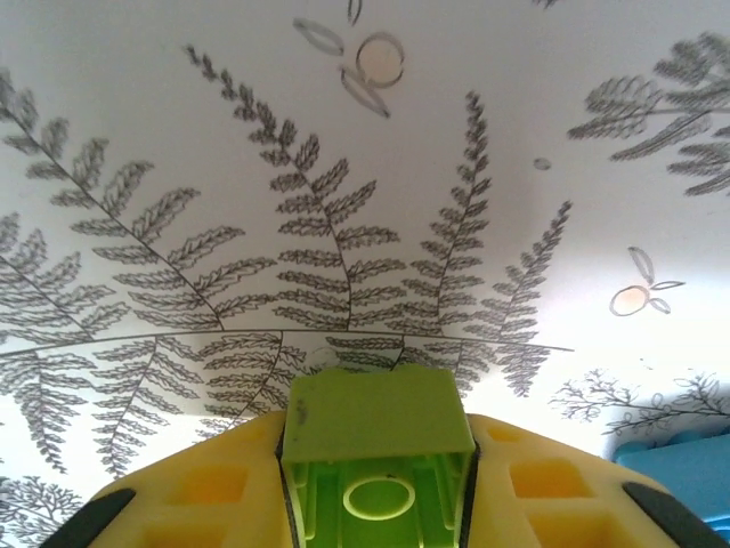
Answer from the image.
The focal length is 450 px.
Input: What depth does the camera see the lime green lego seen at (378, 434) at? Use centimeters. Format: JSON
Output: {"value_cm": 7.7}
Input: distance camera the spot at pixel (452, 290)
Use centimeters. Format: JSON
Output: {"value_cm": 9.0}
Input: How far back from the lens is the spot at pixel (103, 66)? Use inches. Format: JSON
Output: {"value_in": 2.5}
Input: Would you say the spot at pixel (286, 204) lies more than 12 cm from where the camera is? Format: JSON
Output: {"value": false}
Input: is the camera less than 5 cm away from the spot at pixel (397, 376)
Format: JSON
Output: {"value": false}
